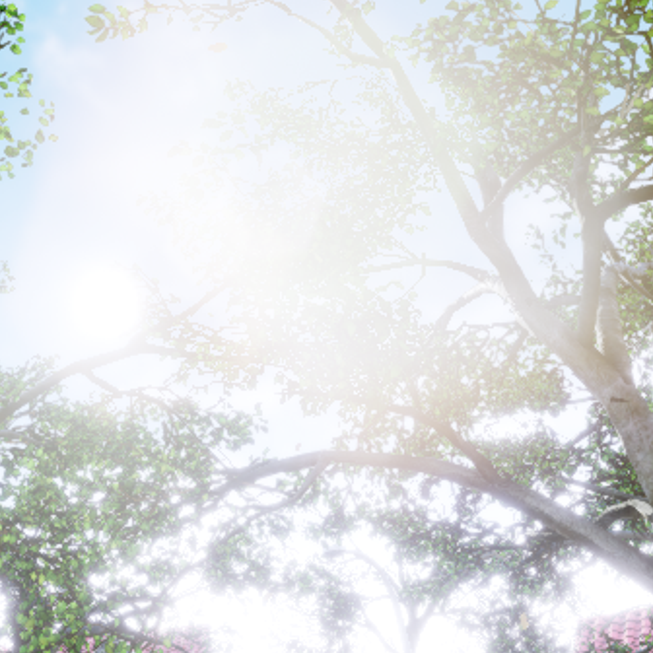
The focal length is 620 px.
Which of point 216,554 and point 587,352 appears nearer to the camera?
point 587,352

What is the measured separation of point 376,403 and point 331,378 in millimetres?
525

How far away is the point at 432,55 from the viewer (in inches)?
300

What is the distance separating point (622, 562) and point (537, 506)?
37.4 inches

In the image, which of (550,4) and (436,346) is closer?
(550,4)

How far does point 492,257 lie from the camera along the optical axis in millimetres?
8666

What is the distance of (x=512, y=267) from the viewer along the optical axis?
860cm

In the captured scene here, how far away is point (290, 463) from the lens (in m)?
9.73

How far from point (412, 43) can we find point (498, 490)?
198 inches

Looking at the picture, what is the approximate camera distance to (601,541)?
686 cm

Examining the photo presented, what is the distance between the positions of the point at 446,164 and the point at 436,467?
3981mm

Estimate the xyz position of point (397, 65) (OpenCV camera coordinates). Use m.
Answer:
(0.95, -3.64, 8.32)

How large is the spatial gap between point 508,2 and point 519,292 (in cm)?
358

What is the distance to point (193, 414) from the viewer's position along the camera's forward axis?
1137 centimetres

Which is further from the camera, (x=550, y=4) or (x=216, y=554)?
(x=216, y=554)

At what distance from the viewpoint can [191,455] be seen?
463 inches

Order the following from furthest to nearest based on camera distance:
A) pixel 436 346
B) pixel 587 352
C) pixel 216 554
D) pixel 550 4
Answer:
pixel 216 554 → pixel 436 346 → pixel 587 352 → pixel 550 4

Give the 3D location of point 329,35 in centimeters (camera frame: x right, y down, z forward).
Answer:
(3, -376, 757)

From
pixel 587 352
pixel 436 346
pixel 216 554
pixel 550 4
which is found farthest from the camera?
pixel 216 554

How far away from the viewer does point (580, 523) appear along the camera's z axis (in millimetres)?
7082

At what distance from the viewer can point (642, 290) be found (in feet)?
36.1

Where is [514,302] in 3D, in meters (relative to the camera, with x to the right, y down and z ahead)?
(2.31, -0.41, 8.44)

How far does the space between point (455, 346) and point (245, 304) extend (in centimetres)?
517
